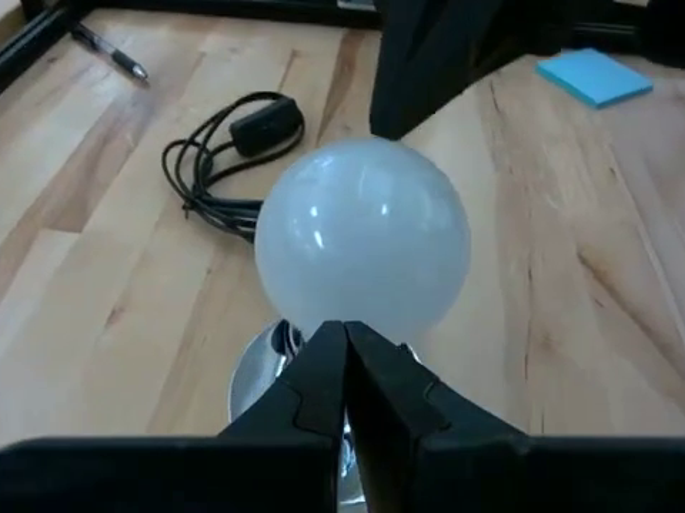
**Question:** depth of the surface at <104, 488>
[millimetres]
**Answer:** 33 mm

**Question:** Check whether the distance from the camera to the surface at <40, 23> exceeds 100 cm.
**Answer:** No

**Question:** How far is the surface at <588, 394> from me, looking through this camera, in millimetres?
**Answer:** 248 mm

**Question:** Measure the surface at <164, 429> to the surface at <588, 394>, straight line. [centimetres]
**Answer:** 21.5 cm

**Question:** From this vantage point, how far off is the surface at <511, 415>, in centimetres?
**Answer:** 23.7 cm

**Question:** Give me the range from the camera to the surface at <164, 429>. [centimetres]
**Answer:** 21.4 cm

